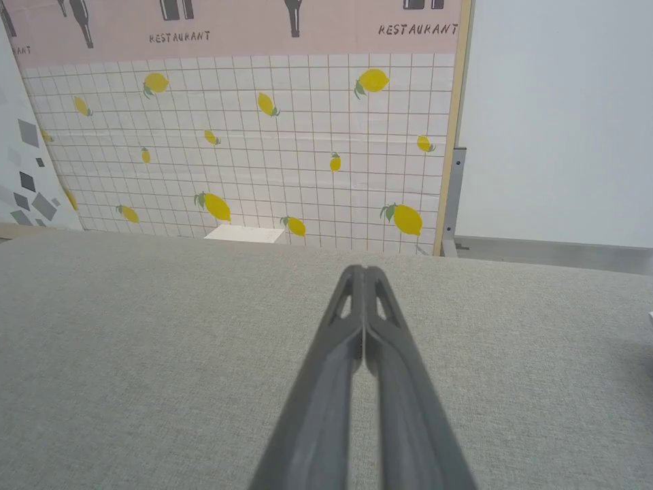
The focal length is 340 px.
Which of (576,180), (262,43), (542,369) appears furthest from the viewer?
(576,180)

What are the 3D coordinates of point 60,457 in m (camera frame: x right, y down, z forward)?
(-0.176, 0.141, 0.226)

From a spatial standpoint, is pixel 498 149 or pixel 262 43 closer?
pixel 262 43

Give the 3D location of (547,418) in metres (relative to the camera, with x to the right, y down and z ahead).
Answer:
(0.154, 0.121, 0.220)

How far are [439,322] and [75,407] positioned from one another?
0.304 m

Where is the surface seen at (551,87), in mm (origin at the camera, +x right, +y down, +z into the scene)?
(578, -405, 808)

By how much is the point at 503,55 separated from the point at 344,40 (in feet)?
1.334

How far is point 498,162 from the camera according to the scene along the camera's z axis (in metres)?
0.928

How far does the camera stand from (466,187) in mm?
987

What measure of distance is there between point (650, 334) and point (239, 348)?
1.244 feet

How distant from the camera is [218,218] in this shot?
3.596 ft

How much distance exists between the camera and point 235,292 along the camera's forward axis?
0.376 meters

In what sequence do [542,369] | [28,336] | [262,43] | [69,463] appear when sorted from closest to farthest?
[69,463] → [542,369] → [28,336] → [262,43]

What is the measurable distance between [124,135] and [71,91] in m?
0.190

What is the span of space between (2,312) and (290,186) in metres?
0.695

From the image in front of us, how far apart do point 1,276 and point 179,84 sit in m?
0.665

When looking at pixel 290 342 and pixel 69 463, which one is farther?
pixel 290 342

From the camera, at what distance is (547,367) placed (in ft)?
0.846

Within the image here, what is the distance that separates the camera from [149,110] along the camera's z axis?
97.5cm

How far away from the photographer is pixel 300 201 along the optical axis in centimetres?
98.8

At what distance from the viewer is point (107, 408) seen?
256 millimetres

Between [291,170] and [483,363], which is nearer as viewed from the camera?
[483,363]

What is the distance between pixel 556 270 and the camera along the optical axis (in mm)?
399
